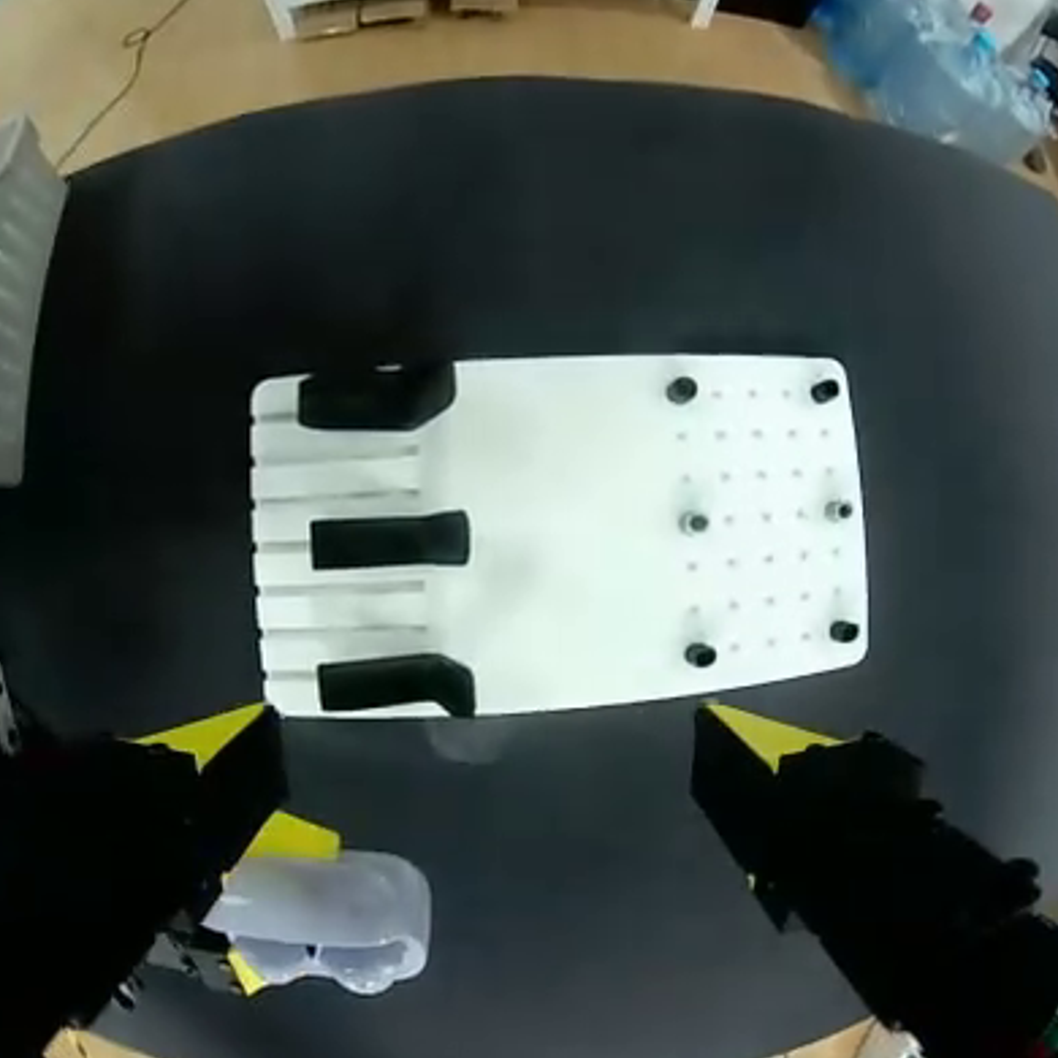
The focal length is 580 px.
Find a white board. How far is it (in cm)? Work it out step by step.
Location: (579, 606)
Edges: (547, 360), (568, 706)
Size in the image = √((568 − 547)² + (706 − 360)²) = 347 px
Real size ≈ 15.6 cm
Distance = focal length × real size / size in the image = 580 × 15.6 / 347 = 26.1 cm
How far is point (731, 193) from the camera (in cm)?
26.7
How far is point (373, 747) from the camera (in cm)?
24.7
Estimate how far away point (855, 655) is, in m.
0.25
